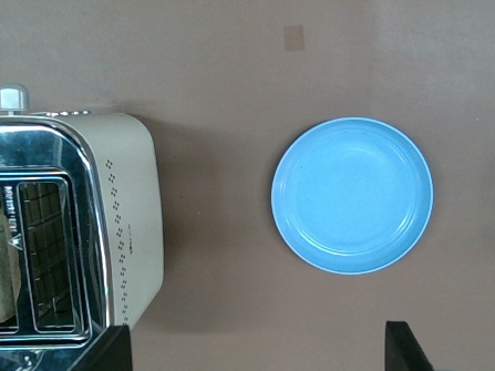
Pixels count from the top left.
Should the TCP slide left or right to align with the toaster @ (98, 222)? Left, that's it.
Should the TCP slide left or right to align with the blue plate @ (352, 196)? Right, that's it.
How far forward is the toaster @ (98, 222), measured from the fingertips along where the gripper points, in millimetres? Close to 209 millimetres.
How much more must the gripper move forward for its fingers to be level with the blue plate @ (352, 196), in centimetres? Estimated 37.9 centimetres.
